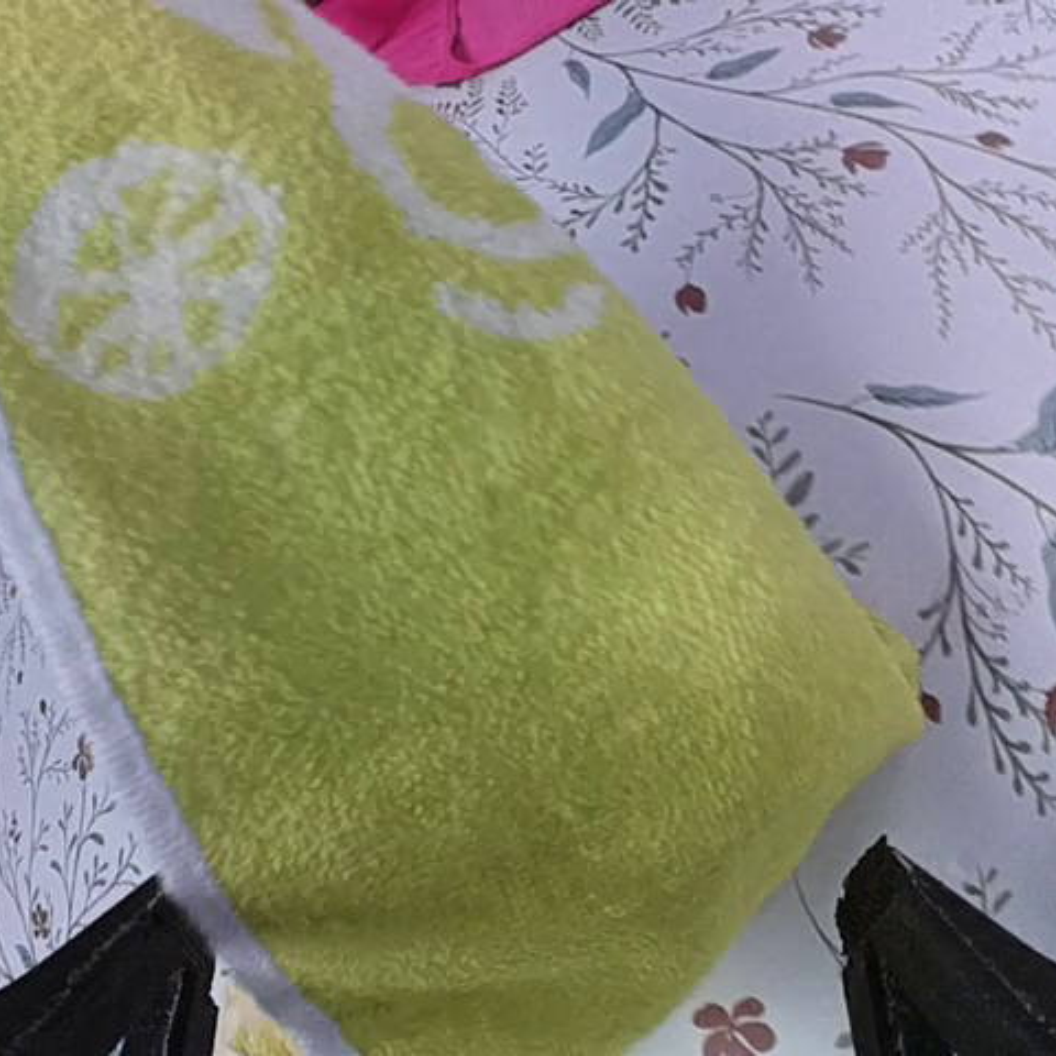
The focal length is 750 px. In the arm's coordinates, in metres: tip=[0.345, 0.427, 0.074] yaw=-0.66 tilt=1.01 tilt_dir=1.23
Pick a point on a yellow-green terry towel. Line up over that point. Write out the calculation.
Yellow-green terry towel: pixel (460, 661)
Spot straight below the gripper: (530, 907)
Error right in the picture ≈ 0.006 m (measured parallel to the ground, though from here the point appears left of the landing spot)
Error up in the picture ≈ 0.028 m
Picture right, in the arm's axes = (cos(yaw), sin(yaw)) = (cos(-0.66), sin(-0.66)) = (0.790, -0.613)
Picture up, in the arm's axes = (-sin(yaw), cos(yaw)) = (0.613, 0.790)
Move = error right · picture right + error up · picture up = 0.006 · (0.790, -0.613) + 0.028 · (0.613, 0.790) = (0.022, 0.018) m
Goal = tip + move = (0.345, 0.427) + (0.022, 0.018) = (0.367, 0.445) m
Distance to move = √(0.022² + 0.018²) = 0.028 m
Lined up already (within 0.02 m)? 0.028 ≥ 0.02, so no
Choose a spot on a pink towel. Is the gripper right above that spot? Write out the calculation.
Pink towel: pixel (436, 42)
Spot straight below the gripper: (530, 907)
Error right in the picture ≈ -0.065 m
Error up in the picture ≈ 0.387 m
Picture right, in the arm's axes = (cos(yaw), sin(yaw)) = (cos(-0.66), sin(-0.66)) = (0.790, -0.613)
Picture up, in the arm's axes = (-sin(yaw), cos(yaw)) = (0.613, 0.790)
Move = error right · picture right + error up · picture up = -0.065 · (0.790, -0.613) + 0.387 · (0.613, 0.790) = (0.186, 0.346) m
Goal = tip + move = (0.345, 0.427) + (0.186, 0.346) = (0.531, 0.773) m
Distance to move = √(0.186² + 0.346²) = 0.393 m
Lined up (within 0.02 m)? 0.393 ≥ 0.02, so no
